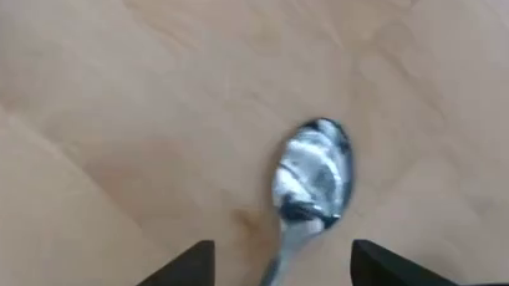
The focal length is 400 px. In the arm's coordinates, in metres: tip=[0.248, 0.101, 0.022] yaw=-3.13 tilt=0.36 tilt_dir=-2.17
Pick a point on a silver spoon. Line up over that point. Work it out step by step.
Silver spoon: at (314, 173)
Where the gripper would land: (256, 233)
Gap right in the picture ≈ 0.019 m
Gap up in the picture ≈ 0.020 m
Picture right, in the arm's axes = (cos(yaw), sin(yaw)) = (cos(-3.13), sin(-3.13)) = (-1.000, -0.012)
Picture up, in the arm's axes = (-sin(yaw), cos(yaw)) = (0.012, -1.000)
Move = gap right * picture right + gap up * picture up = 0.019 * (-1.000, -0.012) + 0.020 * (0.012, -1.000) = (-0.019, -0.020) m
New position = tip + move = (0.248, 0.101) + (-0.019, -0.020) = (0.229, 0.081) m
Distance to move = sqrt((-0.019)^2 + (-0.020)^2) = 0.028 m
Lined up before the move (within 0.02 m)? 0.028 >= 0.02, so no
